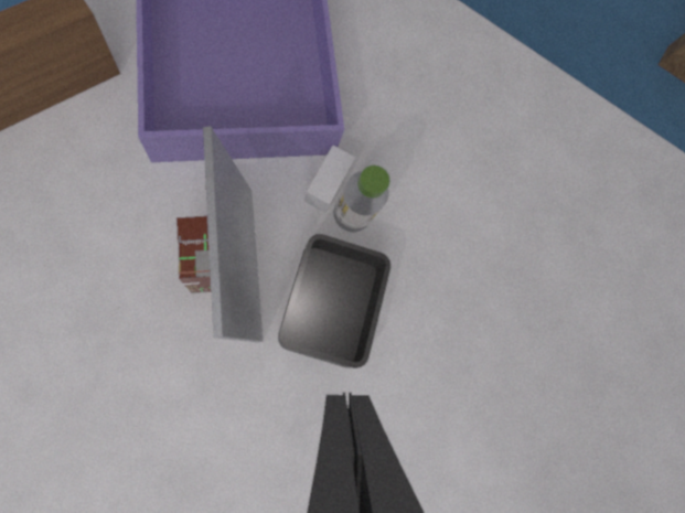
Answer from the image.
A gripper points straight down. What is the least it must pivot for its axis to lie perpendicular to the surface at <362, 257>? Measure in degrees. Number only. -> 88
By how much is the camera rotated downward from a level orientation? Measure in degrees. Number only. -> 73
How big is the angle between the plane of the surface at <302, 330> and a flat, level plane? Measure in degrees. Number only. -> 0
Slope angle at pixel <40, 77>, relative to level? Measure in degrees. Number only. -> 90
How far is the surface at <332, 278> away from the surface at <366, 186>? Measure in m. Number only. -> 0.126
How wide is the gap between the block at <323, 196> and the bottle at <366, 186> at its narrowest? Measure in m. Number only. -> 0.005
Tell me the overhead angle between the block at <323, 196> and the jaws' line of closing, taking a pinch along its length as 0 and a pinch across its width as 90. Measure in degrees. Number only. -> 63
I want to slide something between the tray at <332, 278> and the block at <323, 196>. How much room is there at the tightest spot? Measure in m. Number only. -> 0.040
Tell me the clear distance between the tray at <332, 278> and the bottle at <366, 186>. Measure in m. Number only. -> 0.027
